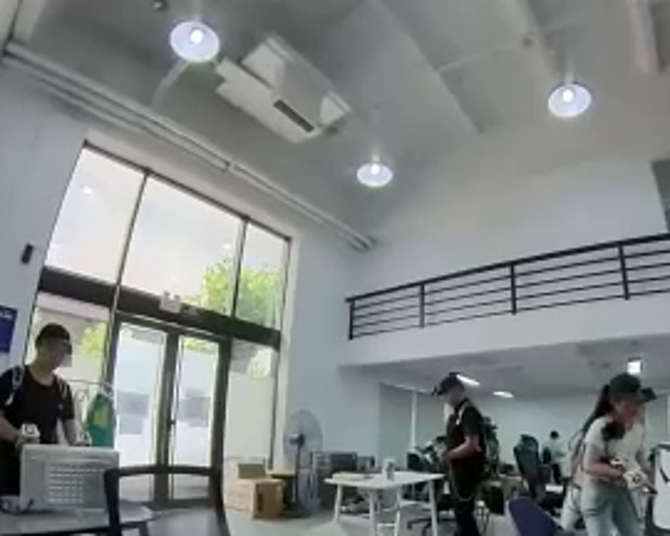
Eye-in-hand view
Q: the surface at (x=177, y=430) further from lens than the surface at (x=269, y=395)
A: No
Q: Estimate the camera's range to the surface at (x=326, y=100). (in m)
A: Approximately 5.6 m
Q: What's the depth of the surface at (x=475, y=155) in this frame (m)?
A: Approximately 7.0 m
Q: Ranking the surface at (x=415, y=80) and the surface at (x=100, y=408) by distance from the camera, which comes out farther?
A: The surface at (x=415, y=80)
